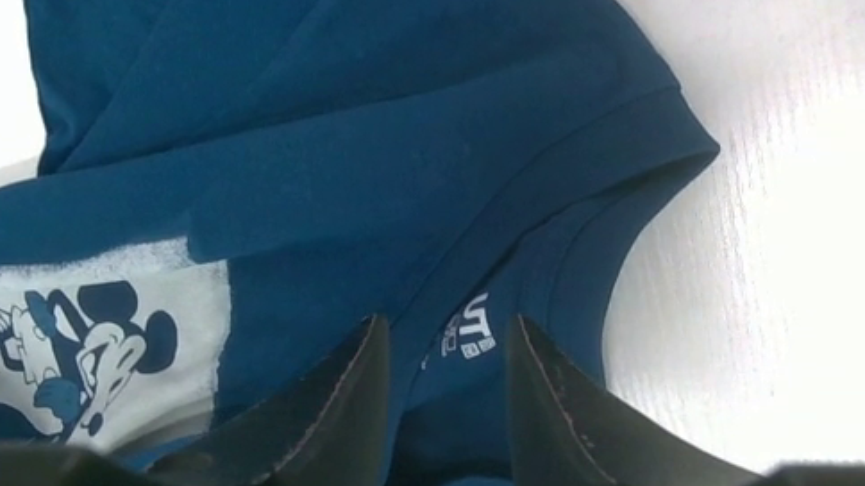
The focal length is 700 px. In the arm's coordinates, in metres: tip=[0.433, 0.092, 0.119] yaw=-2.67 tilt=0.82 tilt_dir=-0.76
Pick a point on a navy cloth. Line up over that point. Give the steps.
Navy cloth: pixel (340, 99)
Going straight down, the gripper lands at: (528, 286)
Offset right in the image ≈ -0.072 m
Offset up in the image ≈ 0.064 m
Image right, in the arm's axes = (cos(yaw), sin(yaw)) = (cos(-2.67), sin(-2.67)) = (-0.891, -0.454)
Image up, in the arm's axes = (-sin(yaw), cos(yaw)) = (0.454, -0.891)
Move = offset right × image right + offset up × image up = -0.072 × (-0.891, -0.454) + 0.064 × (0.454, -0.891) = (0.093, -0.024) m
New position = tip + move = (0.433, 0.092) + (0.093, -0.024) = (0.526, 0.068) m
Distance to move = √(0.093² + (-0.024)²) = 0.096 m
Lined up before moving (within 0.02 m)? 0.096 ≥ 0.02, so no
